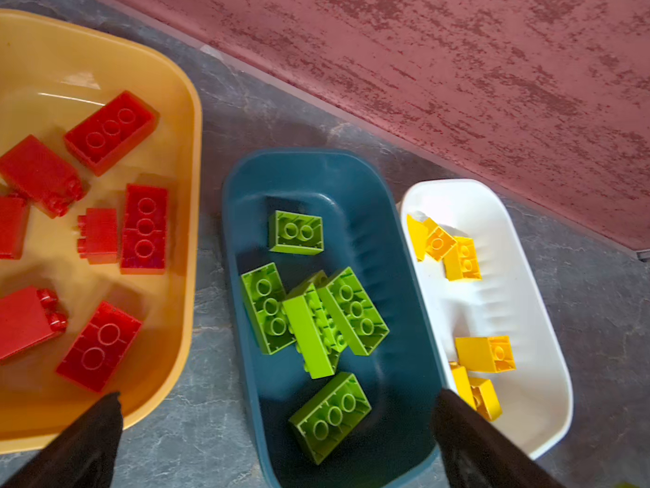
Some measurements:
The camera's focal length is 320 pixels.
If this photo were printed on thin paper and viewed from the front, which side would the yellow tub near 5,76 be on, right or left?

left

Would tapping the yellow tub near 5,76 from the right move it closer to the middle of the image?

no

